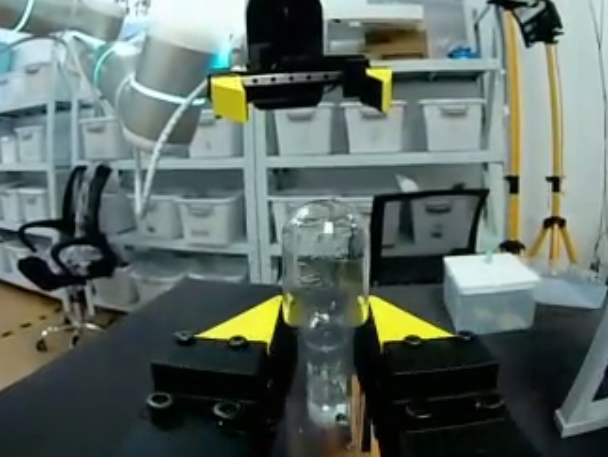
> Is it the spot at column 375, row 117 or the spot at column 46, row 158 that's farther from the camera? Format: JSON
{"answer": "spot at column 46, row 158"}
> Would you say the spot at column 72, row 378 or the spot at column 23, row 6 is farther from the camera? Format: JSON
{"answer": "spot at column 23, row 6"}
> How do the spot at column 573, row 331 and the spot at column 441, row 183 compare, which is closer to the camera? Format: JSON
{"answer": "spot at column 573, row 331"}
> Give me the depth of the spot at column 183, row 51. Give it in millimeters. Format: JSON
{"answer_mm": 412}
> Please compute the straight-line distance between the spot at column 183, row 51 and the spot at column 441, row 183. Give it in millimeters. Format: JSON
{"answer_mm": 1834}
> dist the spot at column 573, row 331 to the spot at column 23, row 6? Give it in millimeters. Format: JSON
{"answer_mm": 920}
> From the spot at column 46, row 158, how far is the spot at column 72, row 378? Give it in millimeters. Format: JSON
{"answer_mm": 2362}
